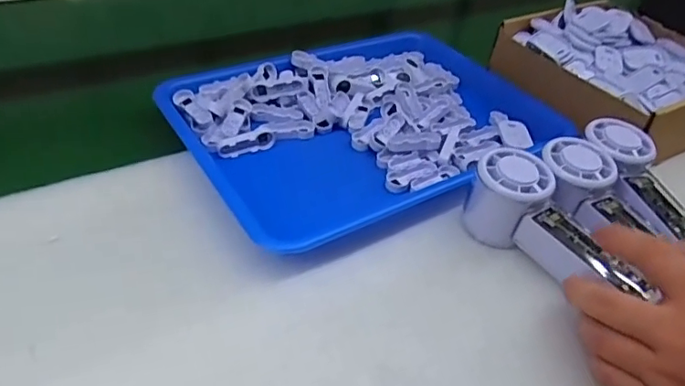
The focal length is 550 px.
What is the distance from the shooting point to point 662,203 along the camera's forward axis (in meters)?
0.426

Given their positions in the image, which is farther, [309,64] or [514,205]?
[309,64]

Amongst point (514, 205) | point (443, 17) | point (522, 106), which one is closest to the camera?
point (514, 205)

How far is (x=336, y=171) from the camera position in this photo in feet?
1.568

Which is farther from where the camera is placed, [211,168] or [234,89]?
[234,89]

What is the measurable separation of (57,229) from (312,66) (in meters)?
0.295

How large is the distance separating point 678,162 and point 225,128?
53.6 centimetres

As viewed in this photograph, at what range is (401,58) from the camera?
634 mm

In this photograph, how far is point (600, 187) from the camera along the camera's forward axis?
0.411m

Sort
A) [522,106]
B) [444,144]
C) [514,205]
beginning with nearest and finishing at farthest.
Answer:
[514,205], [444,144], [522,106]

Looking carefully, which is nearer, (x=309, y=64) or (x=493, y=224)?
(x=493, y=224)

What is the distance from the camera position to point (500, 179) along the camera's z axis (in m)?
0.403

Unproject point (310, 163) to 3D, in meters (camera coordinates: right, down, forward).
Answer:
(-0.028, -0.026, 0.483)

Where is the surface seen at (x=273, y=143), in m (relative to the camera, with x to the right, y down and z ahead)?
(-0.062, -0.045, 0.492)

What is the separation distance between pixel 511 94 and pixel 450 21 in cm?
66.3

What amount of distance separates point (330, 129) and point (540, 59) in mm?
230

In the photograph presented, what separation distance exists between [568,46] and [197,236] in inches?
16.61

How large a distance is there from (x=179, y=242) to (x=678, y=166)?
58.7cm

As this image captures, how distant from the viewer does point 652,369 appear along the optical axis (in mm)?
303

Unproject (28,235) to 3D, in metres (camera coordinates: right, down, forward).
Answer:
(-0.217, 0.029, 0.377)

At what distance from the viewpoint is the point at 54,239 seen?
381 mm

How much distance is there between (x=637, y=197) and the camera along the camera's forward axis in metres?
0.431

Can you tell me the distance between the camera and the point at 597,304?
32.4cm
